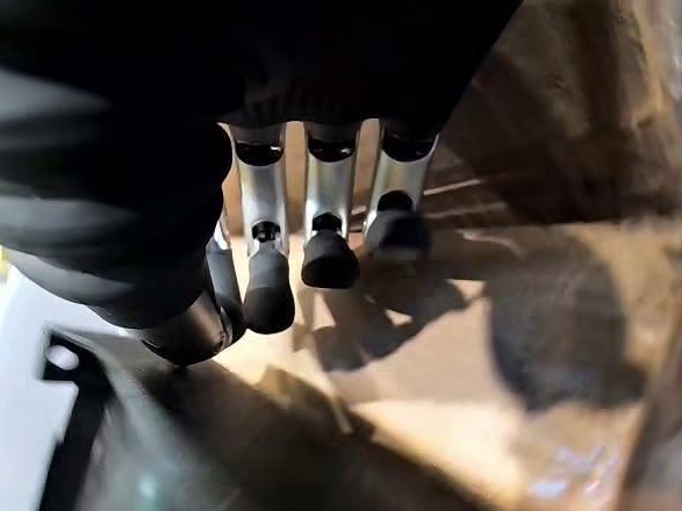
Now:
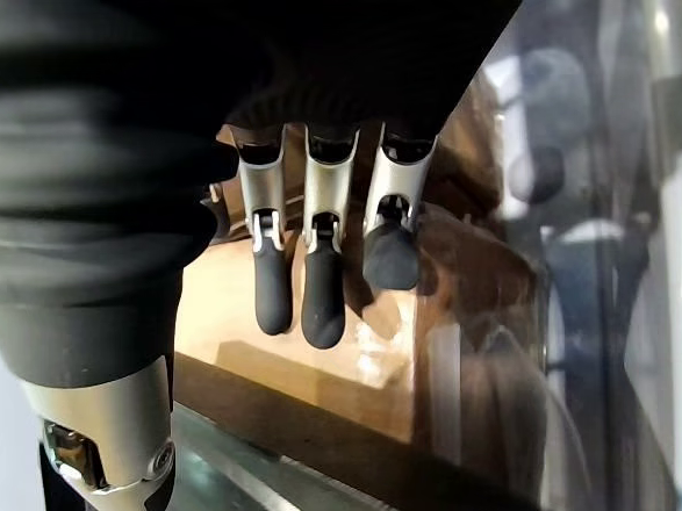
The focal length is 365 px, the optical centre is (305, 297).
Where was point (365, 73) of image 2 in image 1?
on the gripper
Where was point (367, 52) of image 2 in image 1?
on the gripper
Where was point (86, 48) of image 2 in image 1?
on the gripper
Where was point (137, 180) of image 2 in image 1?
on the gripper
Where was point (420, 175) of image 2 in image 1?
on the gripper
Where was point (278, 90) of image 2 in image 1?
on the gripper
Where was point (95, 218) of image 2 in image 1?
on the gripper
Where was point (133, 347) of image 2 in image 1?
on the gripper
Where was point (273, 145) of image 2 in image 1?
on the gripper
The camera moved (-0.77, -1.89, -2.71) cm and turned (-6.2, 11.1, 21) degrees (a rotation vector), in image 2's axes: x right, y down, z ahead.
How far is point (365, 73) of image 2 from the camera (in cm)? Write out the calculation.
In image 1: it moves with the camera, so can't triangulate
Depth ≈ 8.1 cm
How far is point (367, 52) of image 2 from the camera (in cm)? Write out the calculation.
In image 1: it moves with the camera, so can't triangulate
Depth ≈ 7.5 cm
